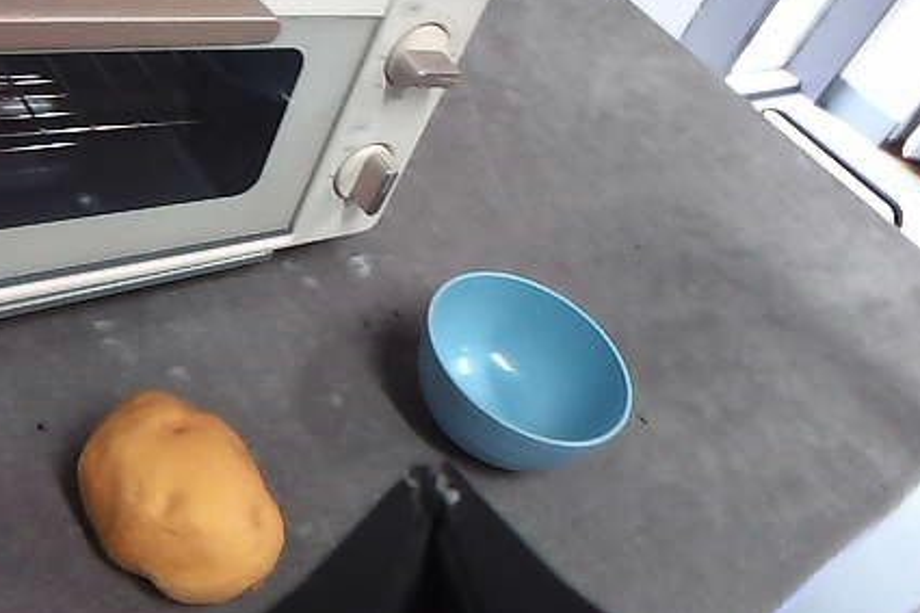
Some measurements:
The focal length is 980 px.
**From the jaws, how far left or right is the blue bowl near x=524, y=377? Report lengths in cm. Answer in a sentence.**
It's 5.2 centimetres to the right.

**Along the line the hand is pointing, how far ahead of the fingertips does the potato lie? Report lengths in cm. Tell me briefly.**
Roughly 21.5 centimetres.

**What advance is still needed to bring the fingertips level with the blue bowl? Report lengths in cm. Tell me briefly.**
About 40.5 centimetres.

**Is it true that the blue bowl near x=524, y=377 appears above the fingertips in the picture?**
Yes.

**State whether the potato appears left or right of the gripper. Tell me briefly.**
Left, as far as I can tell.

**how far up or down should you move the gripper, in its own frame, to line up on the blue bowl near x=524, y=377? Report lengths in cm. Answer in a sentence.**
It's 16.9 centimetres down in the gripper's frame.

